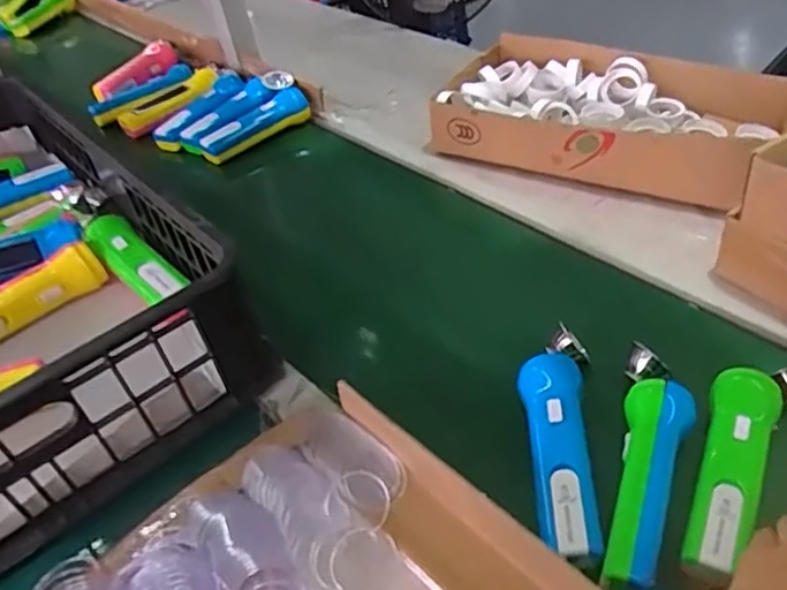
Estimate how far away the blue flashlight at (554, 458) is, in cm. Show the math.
Endpoints: (561, 323), (580, 561)
Physical span ≈ 18.4 cm
Apparent span = √((580 - 561)² + (561 - 323)²) = 239 px
Focal length ≈ 680 px
Depth = focal length × physical span / apparent span = 680 × 18.4 / 239 = 52.4 cm
